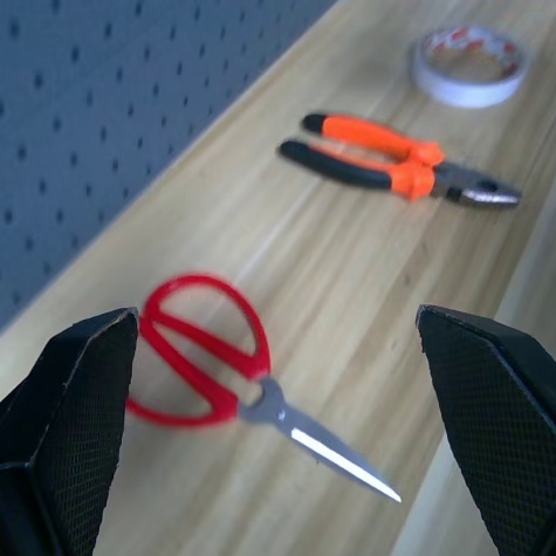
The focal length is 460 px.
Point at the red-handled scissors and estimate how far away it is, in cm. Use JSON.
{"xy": [272, 409], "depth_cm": 25.2}
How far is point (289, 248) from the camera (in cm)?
30.6
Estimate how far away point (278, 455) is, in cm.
24.1
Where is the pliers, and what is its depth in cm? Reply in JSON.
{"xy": [421, 172], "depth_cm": 30.0}
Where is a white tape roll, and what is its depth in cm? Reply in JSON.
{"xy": [474, 40], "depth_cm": 40.6}
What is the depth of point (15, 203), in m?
0.252
